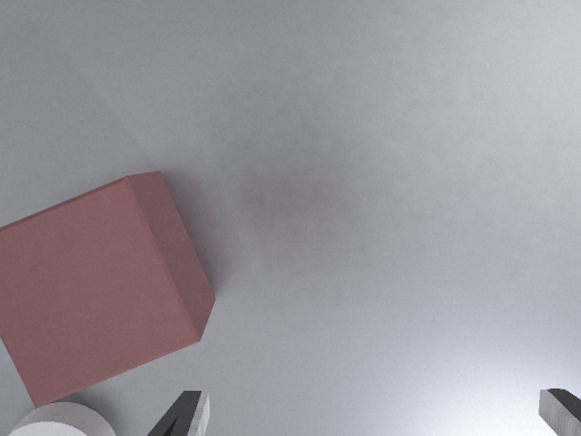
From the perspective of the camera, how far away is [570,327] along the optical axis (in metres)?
0.23

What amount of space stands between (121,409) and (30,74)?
0.13m

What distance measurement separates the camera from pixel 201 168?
0.712 ft

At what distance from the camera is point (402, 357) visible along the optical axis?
228 millimetres

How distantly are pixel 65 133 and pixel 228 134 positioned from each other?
2.34 inches

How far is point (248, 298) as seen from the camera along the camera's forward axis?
223 millimetres

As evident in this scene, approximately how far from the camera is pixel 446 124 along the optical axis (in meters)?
0.22

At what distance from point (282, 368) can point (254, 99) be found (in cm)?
10.4

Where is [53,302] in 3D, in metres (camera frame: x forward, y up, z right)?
(0.168, -0.024, -0.068)

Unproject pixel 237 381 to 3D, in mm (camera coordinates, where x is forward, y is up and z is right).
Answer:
(227, -64, -21)

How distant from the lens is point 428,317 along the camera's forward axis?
0.23m

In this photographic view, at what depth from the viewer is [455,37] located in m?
0.21

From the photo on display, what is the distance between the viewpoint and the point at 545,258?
226 mm

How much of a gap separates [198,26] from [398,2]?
7.3cm
